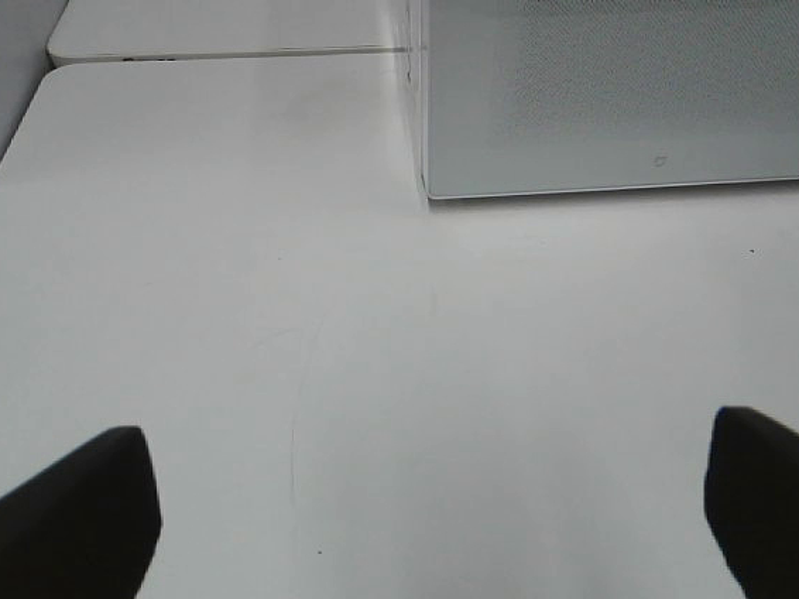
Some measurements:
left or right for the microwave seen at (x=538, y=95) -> right
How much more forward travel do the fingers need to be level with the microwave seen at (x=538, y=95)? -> 38.7 cm
